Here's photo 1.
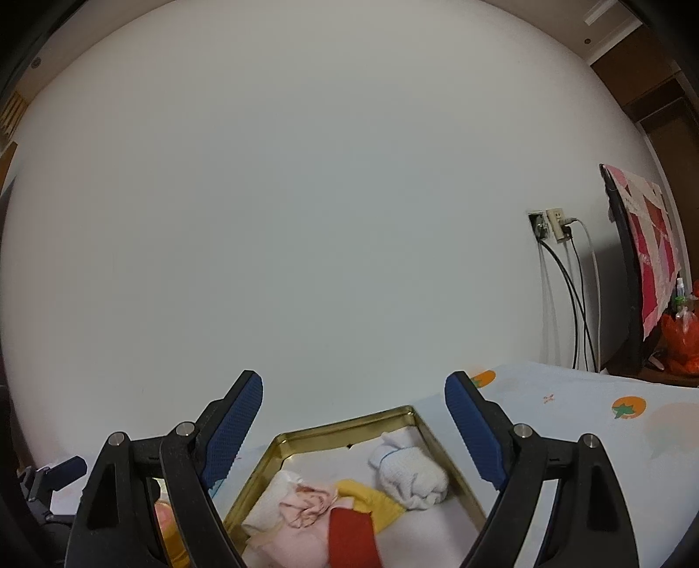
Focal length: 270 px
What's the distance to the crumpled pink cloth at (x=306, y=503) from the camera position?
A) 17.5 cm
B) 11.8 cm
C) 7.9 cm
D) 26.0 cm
A
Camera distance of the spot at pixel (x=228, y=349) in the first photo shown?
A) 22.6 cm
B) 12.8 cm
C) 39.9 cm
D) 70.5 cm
C
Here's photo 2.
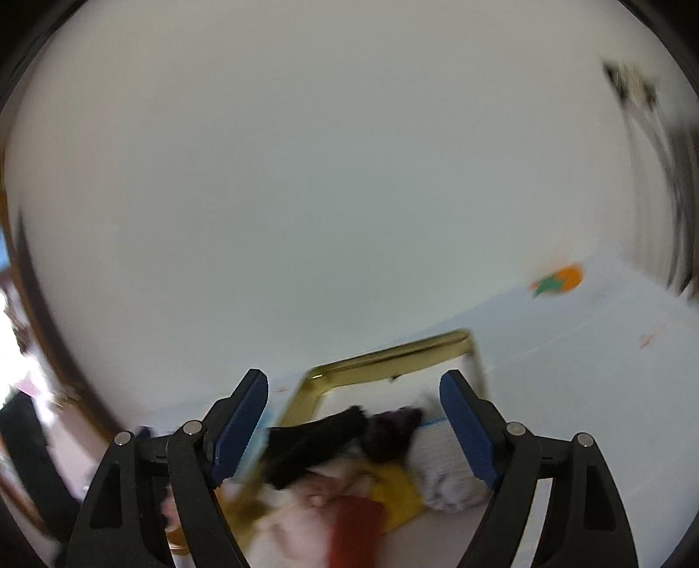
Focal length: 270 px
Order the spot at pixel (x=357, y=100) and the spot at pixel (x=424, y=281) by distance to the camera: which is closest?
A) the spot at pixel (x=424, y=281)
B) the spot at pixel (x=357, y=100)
B
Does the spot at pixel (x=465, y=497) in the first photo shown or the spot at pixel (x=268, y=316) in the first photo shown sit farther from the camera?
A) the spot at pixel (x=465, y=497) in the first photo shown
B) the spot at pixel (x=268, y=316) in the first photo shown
B
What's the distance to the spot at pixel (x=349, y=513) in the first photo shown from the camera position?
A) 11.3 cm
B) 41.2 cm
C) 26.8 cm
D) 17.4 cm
D
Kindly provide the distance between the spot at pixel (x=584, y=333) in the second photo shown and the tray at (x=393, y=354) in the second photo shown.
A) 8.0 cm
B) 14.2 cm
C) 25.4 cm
C
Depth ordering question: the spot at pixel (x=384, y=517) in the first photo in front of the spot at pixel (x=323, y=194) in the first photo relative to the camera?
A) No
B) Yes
B
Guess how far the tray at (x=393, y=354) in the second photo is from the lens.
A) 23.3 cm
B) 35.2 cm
B
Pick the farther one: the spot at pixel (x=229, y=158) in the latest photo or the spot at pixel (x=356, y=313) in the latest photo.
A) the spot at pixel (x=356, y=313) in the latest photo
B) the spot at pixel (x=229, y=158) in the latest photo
A
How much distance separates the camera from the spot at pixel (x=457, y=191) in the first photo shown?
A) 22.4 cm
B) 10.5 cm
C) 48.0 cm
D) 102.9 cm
C
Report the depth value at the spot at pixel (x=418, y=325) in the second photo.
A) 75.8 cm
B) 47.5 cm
B
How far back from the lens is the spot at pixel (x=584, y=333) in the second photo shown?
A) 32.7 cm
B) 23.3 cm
B
